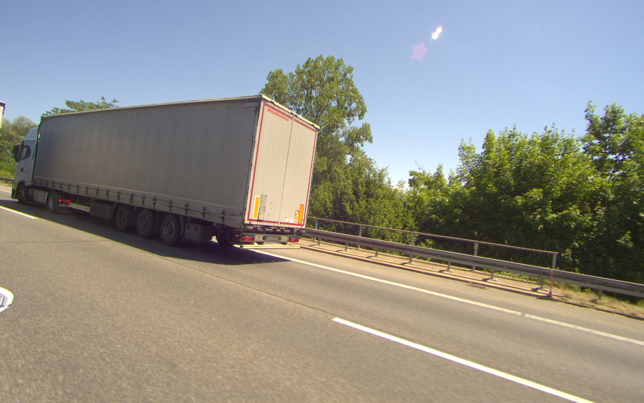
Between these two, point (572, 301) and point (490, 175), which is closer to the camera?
point (572, 301)

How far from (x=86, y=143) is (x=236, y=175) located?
8.24 meters

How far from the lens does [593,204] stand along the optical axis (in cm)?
1336

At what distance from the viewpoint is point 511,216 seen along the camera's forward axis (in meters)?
13.3

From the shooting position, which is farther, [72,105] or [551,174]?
[72,105]

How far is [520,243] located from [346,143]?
126 feet

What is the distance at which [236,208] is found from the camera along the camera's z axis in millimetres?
7998

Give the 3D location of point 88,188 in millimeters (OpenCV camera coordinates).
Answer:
(-8608, -780, 12109)

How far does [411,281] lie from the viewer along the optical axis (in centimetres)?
908

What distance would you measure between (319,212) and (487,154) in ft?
33.0

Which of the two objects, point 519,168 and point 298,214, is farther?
point 519,168

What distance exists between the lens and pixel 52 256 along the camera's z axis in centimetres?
629

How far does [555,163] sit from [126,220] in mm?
16136

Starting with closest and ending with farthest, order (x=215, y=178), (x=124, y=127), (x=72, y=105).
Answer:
(x=215, y=178)
(x=124, y=127)
(x=72, y=105)

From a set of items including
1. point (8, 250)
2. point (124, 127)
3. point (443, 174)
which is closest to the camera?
point (8, 250)

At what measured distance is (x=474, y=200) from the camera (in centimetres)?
1450

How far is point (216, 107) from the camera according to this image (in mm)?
8715

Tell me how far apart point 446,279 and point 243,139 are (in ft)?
23.7

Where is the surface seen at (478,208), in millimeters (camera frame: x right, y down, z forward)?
(6592, -107, 14055)

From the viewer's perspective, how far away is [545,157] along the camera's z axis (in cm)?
1385

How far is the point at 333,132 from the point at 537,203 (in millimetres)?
8966

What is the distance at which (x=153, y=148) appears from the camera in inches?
400

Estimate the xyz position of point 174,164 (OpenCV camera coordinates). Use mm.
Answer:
(-4257, -1262, 9457)
